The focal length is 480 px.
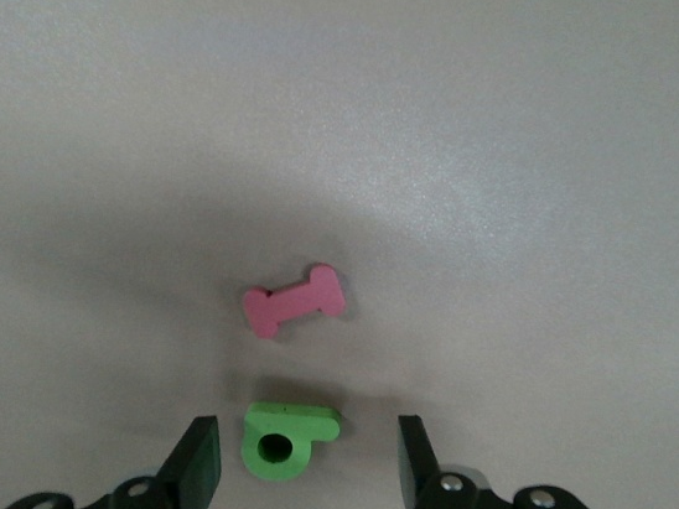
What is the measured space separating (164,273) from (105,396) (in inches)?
1.87

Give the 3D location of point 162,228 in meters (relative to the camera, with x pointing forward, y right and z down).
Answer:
(0.158, -0.058, -0.009)

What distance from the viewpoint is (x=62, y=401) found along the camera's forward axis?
6.35 inches

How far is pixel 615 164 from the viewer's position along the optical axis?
0.160m

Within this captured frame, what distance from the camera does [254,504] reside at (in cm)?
16.7

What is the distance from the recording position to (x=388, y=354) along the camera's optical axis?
16.4cm

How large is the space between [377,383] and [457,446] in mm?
37

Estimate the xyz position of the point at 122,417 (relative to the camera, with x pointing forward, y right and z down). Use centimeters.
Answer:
(16.2, -7.5, 5.6)

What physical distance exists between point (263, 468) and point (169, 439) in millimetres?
35

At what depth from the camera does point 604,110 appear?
0.521 ft

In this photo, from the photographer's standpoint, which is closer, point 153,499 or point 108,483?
point 153,499

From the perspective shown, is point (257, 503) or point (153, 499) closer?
point (153, 499)

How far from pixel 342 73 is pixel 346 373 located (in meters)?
0.100

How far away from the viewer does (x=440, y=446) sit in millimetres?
167

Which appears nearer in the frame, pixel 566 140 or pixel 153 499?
pixel 153 499

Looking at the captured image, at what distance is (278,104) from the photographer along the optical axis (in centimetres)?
15.6

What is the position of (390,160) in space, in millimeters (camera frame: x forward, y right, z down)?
(158, 17, -31)

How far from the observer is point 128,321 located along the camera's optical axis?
0.160 meters

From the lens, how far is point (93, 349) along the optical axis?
0.160m

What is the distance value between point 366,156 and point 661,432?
0.144m

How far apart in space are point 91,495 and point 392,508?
0.346 ft
